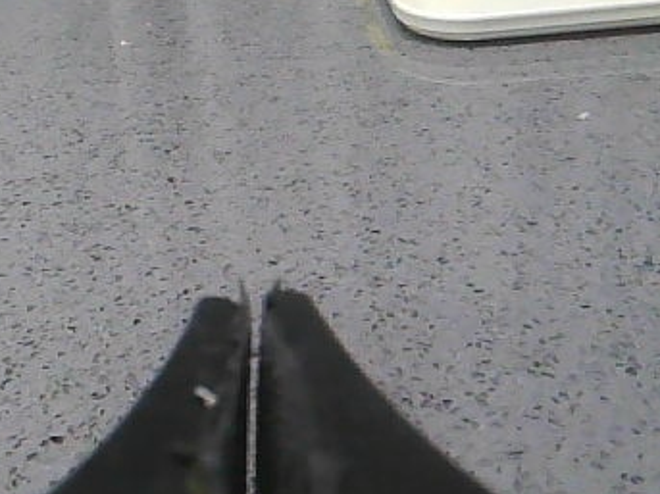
Q: distance between pixel [85, 85] and pixel [124, 147] in inches? Answer in a sentence.
Answer:
It's about 2.8 inches.
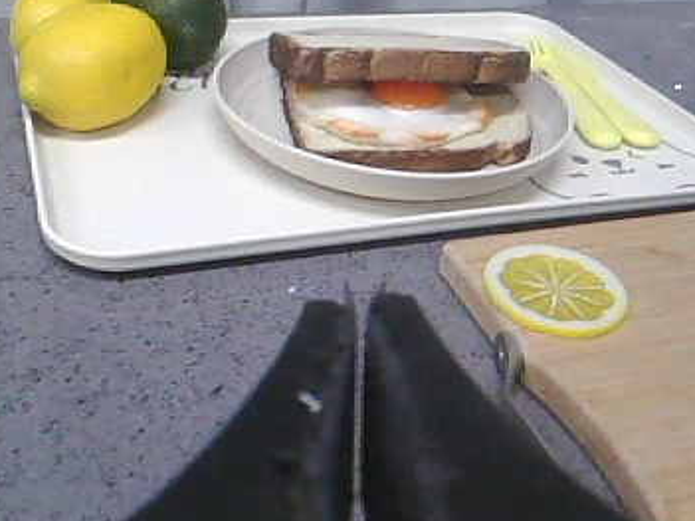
Q: distance between pixel [224, 456] and pixel [325, 353] in inches? Answer in a sentence.
Answer:
It's about 1.0 inches.
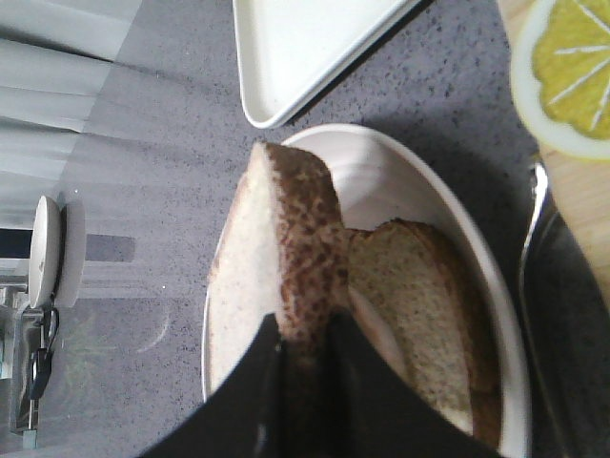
Q: distance between pixel [342, 91] and pixel [541, 34] in inches? Answer in a sentence.
Answer:
It's about 4.3 inches.
